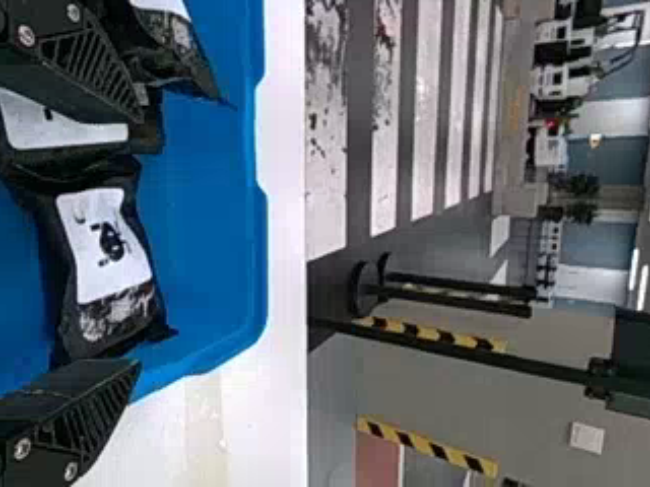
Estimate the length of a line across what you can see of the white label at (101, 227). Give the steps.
Actual size ≈ 6.4 cm
Endpoints: (93, 188), (115, 291)
Size in pixels = √((115 - 93)² + (291 - 188)²) = 105 px
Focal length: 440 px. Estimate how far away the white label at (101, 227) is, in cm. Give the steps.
Depth = focal length × actual size / size in pixels = 440 × 6.4 / 105 = 26.8 cm
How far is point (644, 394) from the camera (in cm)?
123.8
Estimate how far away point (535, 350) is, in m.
2.153
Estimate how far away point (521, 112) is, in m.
6.490
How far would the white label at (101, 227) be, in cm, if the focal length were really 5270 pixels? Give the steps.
Depth = focal length × actual size / size in pixels = 5270 × 6.4 / 105 = 321.2 cm
